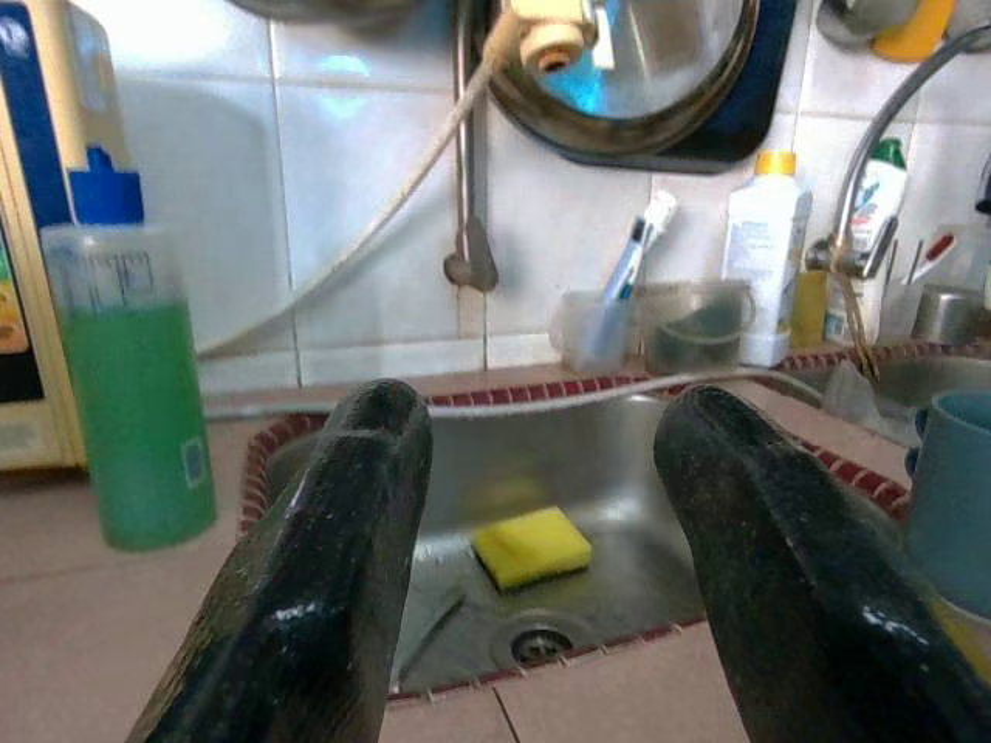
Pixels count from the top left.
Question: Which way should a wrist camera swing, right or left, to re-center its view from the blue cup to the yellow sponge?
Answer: left

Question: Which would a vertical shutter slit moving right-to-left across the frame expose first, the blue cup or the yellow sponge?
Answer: the blue cup

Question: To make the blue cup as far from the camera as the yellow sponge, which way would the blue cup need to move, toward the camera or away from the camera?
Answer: away from the camera

